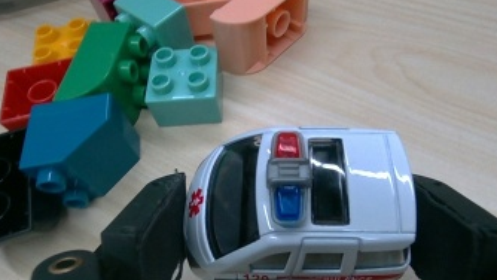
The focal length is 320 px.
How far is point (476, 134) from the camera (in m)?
0.148
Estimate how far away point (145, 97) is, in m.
0.155
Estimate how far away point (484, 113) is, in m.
0.153
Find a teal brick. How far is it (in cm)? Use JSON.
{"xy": [183, 93], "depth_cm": 14.1}
